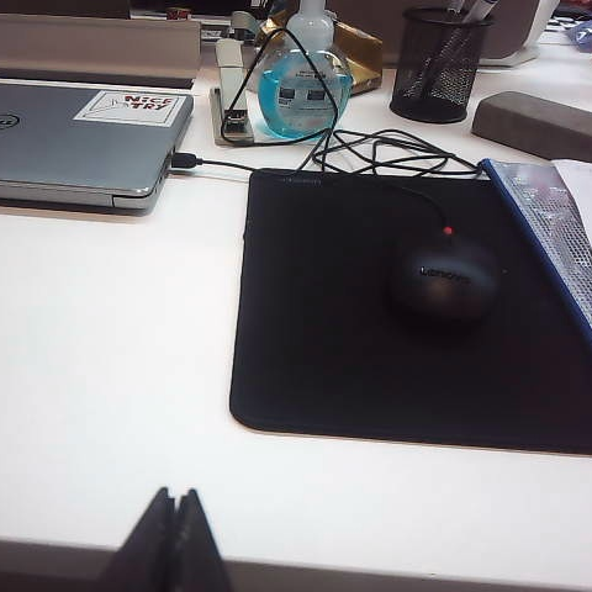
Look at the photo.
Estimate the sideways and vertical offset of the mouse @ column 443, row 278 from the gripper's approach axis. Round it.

12 centimetres to the right, 8 centimetres down

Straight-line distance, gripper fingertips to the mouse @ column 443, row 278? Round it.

26 centimetres

